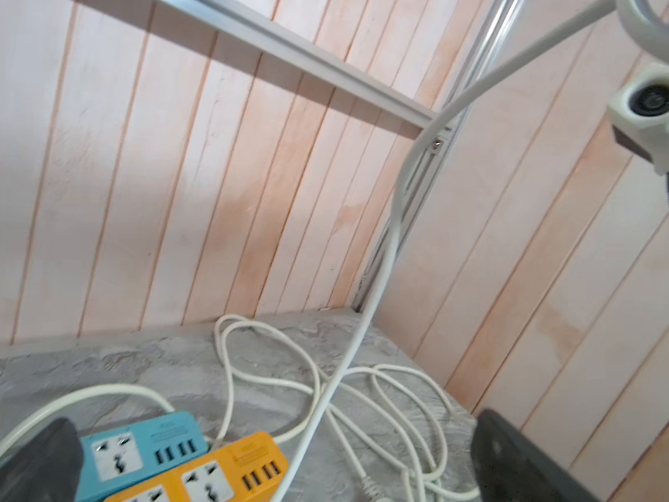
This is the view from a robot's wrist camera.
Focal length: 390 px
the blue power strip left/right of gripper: left
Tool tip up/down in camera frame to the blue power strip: down
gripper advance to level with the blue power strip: 146 millimeters
